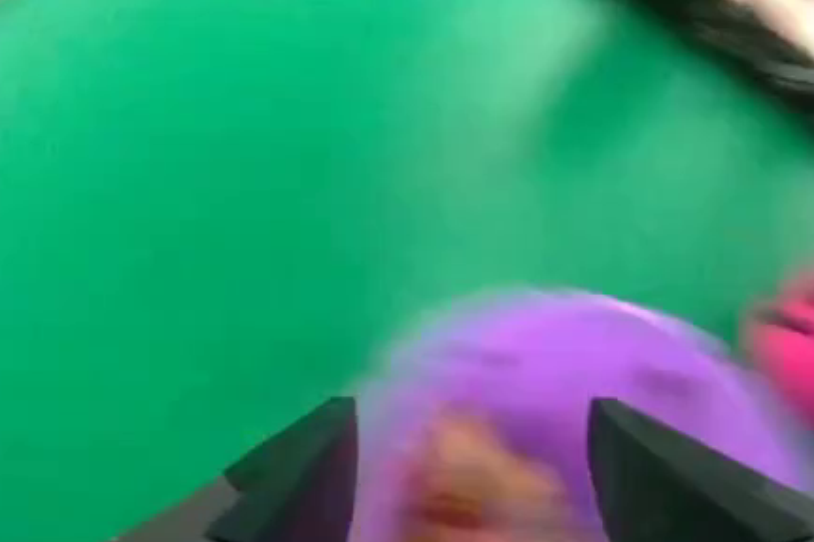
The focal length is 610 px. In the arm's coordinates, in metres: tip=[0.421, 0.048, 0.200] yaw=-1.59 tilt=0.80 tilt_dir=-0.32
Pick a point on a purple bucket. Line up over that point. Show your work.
Purple bucket: at (493, 376)
Where the gripper would land: (325, 526)
Offset right in the image: about 0.061 m
Offset up in the image: about 0.058 m
Image right, in the arm's axes = (cos(yaw), sin(yaw)) = (cos(-1.59), sin(-1.59)) = (-0.019, -1.000)
Image up, in the arm's axes = (-sin(yaw), cos(yaw)) = (1.000, -0.019)
Move = offset right * image right + offset up * image up = 0.061 * (-0.019, -1.000) + 0.058 * (1.000, -0.019) = (0.057, -0.062) m
Goal = tip + move = (0.421, 0.048) + (0.057, -0.062) = (0.478, -0.014) m
Length of the move = sqrt(0.057^2 + (-0.062)^2) = 0.084 m
Lined up to begin with (within 0.02 m)? 0.084 >= 0.02, so no
